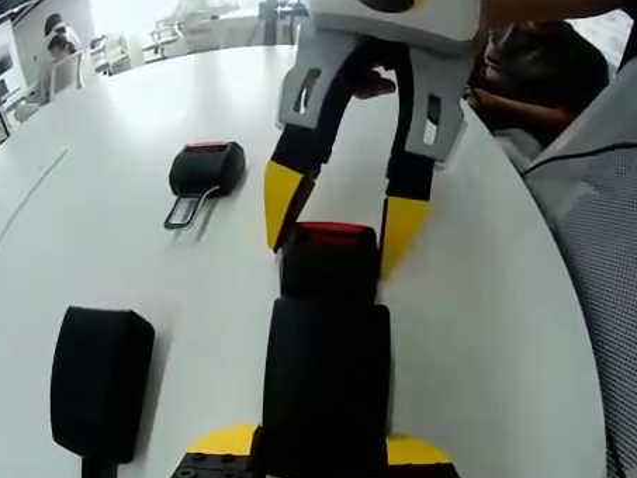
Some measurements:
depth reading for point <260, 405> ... 11 centimeters
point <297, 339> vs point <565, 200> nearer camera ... point <297, 339>
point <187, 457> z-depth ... 7 centimeters
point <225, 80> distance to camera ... 37 centimeters
